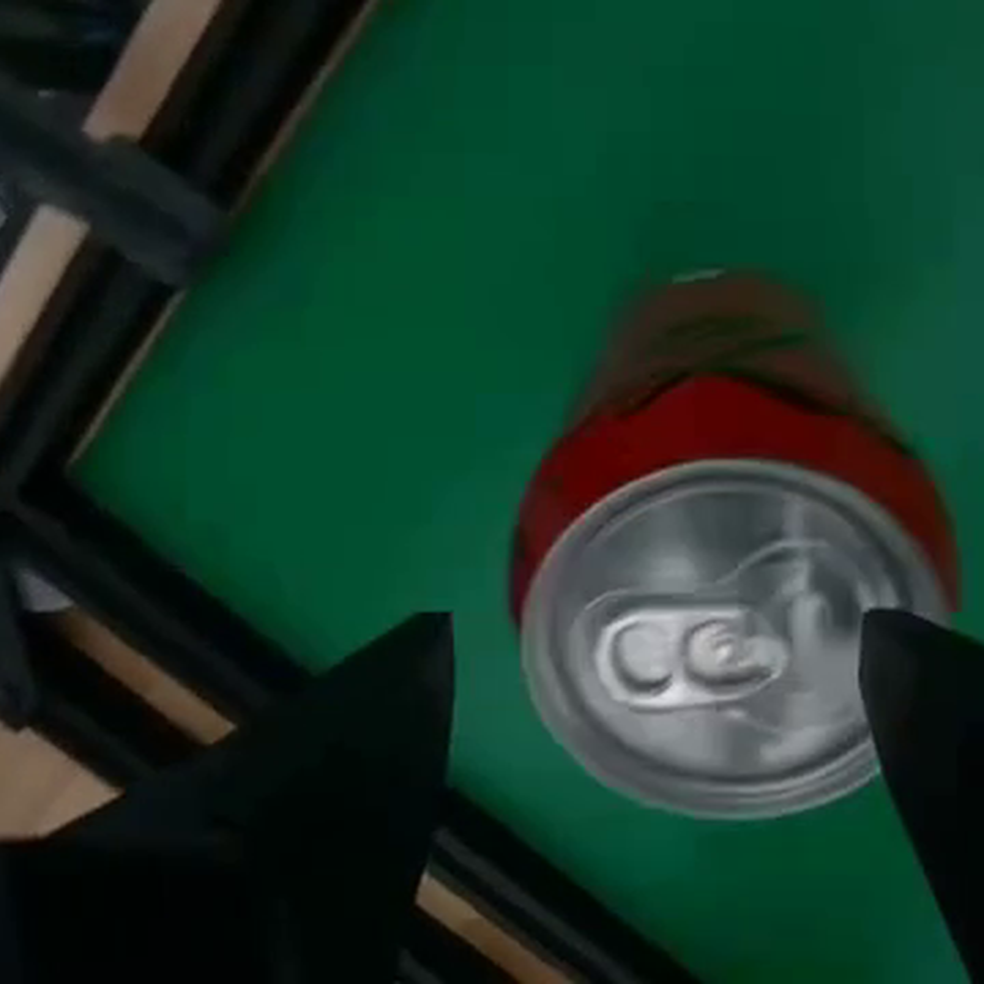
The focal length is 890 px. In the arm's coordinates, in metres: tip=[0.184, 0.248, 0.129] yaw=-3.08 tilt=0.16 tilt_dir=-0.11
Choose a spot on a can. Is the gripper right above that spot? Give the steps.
Can: at (736, 520)
Where the gripper would land: (658, 609)
Error right in the picture ≈ 0.010 m
Error up in the picture ≈ 0.012 m
Picture right, in the arm's axes = (cos(yaw), sin(yaw)) = (cos(-3.08), sin(-3.08)) = (-0.998, -0.062)
Picture up, in the arm's axes = (-sin(yaw), cos(yaw)) = (0.062, -0.998)
Move = error right × picture right + error up × picture up = 0.010 × (-0.998, -0.062) + 0.012 × (0.062, -0.998) = (-0.009, -0.013) m
New position = tip + move = (0.184, 0.248) + (-0.009, -0.013) = (0.175, 0.235) m
Distance to move = √((-0.009)² + (-0.013)²) = 0.016 m
Lined up (within 0.02 m)? 0.016 < 0.02, so yes
